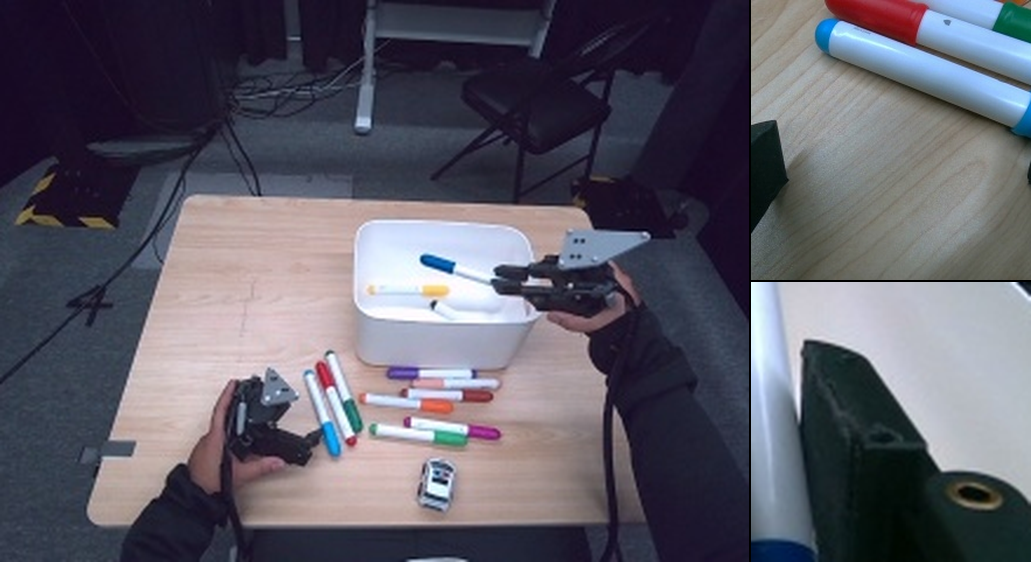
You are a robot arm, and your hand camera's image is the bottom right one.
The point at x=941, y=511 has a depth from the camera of 7.2 centimetres.
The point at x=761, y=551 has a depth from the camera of 8.6 centimetres.
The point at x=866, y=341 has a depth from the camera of 31.8 centimetres.
